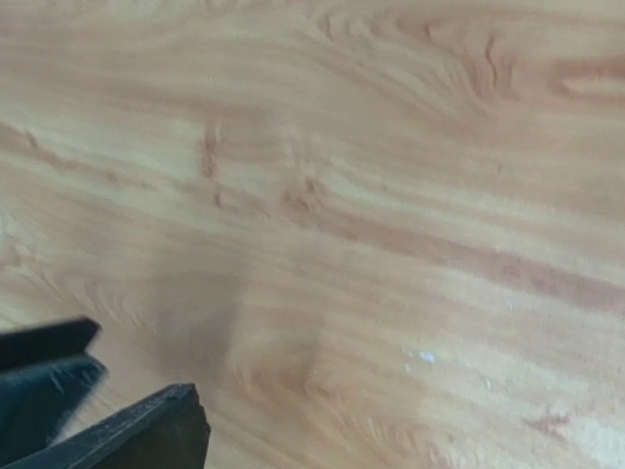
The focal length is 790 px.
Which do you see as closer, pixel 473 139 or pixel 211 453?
pixel 473 139

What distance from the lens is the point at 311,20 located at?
0.477 m

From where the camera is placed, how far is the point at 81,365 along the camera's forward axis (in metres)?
0.378

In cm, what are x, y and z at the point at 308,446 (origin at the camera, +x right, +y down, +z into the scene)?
(-0.1, 12.0, 44.6)

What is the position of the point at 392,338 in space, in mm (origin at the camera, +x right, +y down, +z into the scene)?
(43, 55, 415)

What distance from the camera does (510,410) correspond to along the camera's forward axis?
0.363m

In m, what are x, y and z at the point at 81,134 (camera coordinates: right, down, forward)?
(-0.166, -0.071, 0.625)

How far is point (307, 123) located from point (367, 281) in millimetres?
104

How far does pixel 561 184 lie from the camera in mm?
358

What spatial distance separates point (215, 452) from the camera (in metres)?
0.497

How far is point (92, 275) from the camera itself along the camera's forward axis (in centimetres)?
60.1

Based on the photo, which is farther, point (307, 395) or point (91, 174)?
point (91, 174)

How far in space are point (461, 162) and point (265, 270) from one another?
145 millimetres

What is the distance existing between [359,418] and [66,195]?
0.318 meters

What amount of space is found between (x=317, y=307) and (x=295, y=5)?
17.9 cm

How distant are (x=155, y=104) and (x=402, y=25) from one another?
0.206 m

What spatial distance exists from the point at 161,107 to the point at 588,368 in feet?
1.142

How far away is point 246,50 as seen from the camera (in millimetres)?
513

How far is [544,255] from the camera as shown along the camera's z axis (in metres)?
0.360

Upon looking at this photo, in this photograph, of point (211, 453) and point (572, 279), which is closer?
point (572, 279)

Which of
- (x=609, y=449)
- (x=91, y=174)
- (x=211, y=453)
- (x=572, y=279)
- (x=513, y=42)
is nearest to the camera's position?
(x=609, y=449)

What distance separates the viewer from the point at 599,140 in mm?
348

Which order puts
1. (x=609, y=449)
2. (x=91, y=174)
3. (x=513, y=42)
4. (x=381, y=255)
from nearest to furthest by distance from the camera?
(x=609, y=449)
(x=513, y=42)
(x=381, y=255)
(x=91, y=174)
